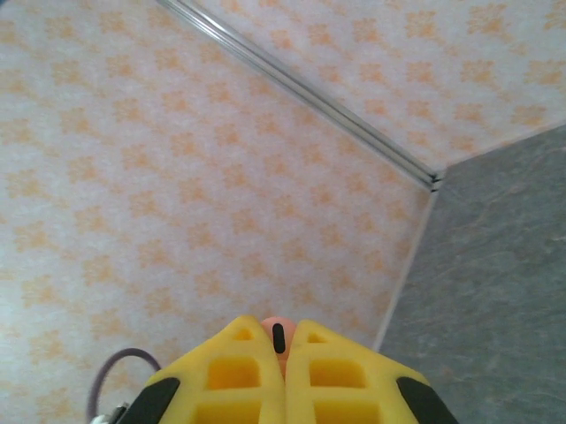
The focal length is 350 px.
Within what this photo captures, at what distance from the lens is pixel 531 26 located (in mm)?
473

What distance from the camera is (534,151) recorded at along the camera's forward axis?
585 millimetres

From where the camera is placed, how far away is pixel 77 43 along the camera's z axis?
0.672m

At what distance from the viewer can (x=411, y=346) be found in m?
0.595

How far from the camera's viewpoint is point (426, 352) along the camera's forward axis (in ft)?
1.833

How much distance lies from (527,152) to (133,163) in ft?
2.369

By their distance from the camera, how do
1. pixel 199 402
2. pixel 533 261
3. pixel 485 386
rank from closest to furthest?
pixel 199 402, pixel 485 386, pixel 533 261

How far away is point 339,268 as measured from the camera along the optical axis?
770 mm

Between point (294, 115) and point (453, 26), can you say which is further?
point (294, 115)

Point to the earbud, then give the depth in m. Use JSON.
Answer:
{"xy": [279, 334], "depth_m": 0.082}

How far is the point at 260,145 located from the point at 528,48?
49.3 cm

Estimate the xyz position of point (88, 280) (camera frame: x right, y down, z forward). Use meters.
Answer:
(-0.352, 0.127, 0.611)

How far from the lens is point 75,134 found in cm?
64.3

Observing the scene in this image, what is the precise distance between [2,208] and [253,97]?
0.516 meters

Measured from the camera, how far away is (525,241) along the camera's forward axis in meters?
0.506

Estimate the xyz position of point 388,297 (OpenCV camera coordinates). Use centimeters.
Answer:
(23.6, 20.4, 79.7)

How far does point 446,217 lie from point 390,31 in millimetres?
372

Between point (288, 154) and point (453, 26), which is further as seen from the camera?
point (288, 154)
